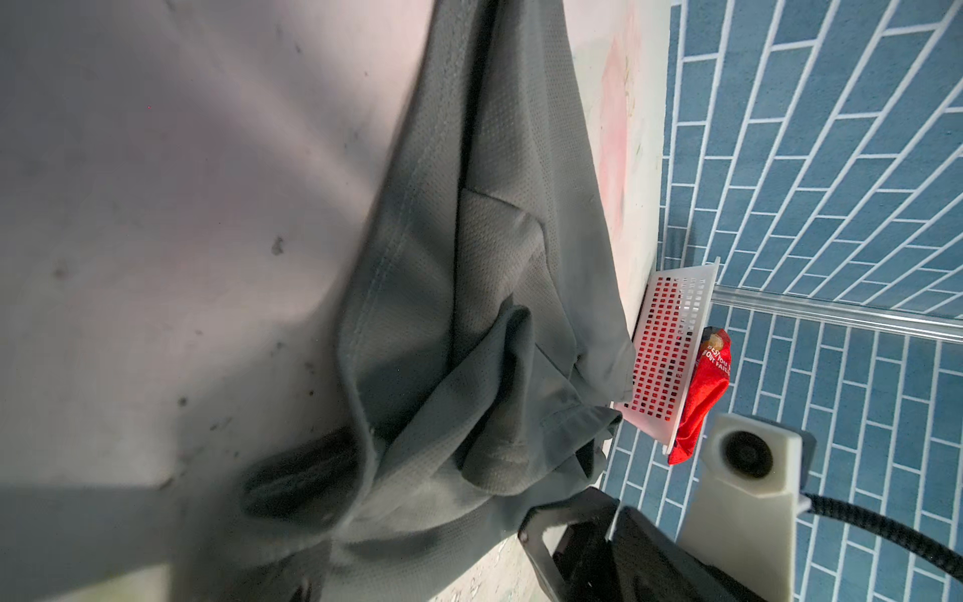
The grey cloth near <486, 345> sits 55 mm from the gripper's fingertips.
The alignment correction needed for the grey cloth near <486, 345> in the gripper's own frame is 8 mm to the right and 25 mm up.
